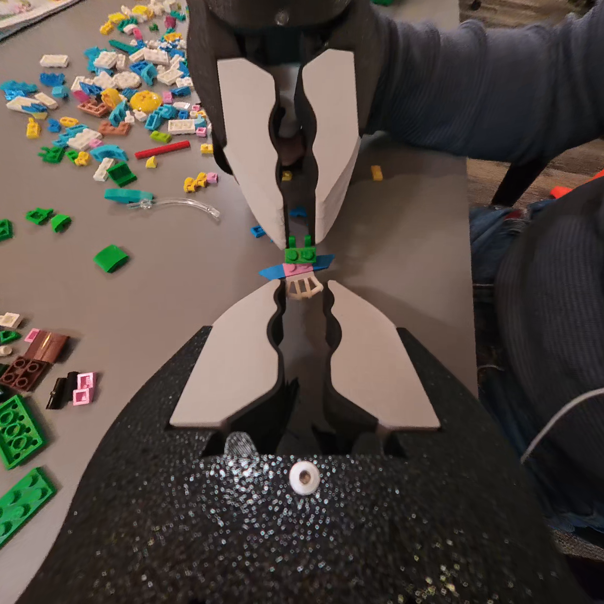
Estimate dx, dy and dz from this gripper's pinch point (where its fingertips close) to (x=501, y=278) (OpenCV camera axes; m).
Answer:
(0.194, -0.013, 0.102)

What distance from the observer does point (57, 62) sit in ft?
0.902

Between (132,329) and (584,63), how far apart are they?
1.256ft

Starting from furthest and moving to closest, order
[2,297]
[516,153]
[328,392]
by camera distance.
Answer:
[516,153] → [2,297] → [328,392]

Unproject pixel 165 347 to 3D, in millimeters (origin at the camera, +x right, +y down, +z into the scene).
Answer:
(-83, 28, 154)

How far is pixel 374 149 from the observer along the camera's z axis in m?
0.246

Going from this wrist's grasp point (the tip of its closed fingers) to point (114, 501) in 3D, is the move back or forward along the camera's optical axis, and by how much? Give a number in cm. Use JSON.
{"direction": "back", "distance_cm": 9.4}

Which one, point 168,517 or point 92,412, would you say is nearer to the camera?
point 168,517

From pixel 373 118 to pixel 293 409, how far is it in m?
0.241

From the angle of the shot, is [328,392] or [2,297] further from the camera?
[2,297]

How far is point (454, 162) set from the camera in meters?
0.243

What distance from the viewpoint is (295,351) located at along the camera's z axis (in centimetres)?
15.8

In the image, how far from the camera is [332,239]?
0.197m

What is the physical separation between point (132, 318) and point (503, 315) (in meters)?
0.300

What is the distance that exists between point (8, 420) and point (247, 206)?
0.191 m

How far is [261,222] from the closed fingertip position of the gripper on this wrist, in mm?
40

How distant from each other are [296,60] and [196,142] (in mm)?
142

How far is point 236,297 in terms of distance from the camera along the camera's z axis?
0.171m

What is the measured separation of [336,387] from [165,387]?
0.048 metres

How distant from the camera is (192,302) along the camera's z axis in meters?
0.168

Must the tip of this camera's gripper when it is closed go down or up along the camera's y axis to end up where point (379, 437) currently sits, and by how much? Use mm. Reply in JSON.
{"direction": "down", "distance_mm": 43}

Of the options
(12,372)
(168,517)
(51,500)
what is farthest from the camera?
(12,372)

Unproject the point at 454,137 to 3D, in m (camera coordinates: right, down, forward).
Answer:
(0.135, -0.146, 0.224)

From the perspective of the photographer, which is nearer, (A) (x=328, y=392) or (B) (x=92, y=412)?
(A) (x=328, y=392)

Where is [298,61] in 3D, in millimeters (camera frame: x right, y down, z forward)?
(-2, -130, 137)

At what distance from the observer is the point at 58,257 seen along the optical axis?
0.176 meters

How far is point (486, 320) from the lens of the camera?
0.264 metres
